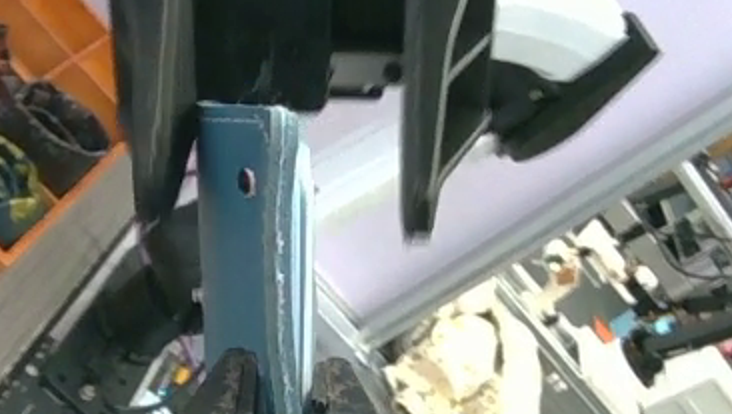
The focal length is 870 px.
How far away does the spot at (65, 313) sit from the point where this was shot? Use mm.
654 mm
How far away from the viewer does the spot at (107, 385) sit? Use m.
0.632 m
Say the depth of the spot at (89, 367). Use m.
0.628 m
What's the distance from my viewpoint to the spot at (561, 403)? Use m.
1.392 m
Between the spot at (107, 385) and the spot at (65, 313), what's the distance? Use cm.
6.9 cm
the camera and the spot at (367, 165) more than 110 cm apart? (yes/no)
no
